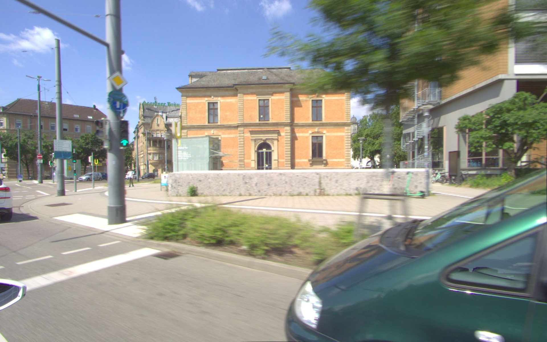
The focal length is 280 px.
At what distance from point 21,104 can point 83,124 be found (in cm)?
1340

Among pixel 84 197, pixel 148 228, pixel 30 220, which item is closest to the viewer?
pixel 148 228

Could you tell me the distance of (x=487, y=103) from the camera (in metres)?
21.8

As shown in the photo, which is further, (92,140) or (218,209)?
(92,140)

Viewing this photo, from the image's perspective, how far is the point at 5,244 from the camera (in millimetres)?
6257

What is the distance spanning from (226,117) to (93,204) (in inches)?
839

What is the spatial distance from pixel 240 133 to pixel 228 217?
27086 mm

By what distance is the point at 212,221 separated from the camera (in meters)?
5.87

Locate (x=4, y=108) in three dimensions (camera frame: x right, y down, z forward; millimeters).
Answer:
(-64987, -15766, 67541)

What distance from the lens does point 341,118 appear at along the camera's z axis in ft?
107

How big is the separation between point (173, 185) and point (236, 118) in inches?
719

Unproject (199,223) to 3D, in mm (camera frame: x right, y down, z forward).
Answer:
(-1599, 982, 6018)

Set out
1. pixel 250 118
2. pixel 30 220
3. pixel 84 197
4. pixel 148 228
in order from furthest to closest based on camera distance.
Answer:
pixel 250 118, pixel 84 197, pixel 30 220, pixel 148 228

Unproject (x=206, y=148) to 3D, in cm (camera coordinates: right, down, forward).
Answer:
(-584, -232, 2415)

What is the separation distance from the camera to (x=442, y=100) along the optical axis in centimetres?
462

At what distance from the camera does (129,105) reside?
8969 mm

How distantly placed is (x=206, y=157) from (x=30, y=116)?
72.7 m

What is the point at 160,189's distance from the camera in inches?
839

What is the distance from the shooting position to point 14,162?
68.0 m

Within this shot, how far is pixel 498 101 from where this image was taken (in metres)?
20.7

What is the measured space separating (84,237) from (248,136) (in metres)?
26.1

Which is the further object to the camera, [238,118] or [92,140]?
[92,140]
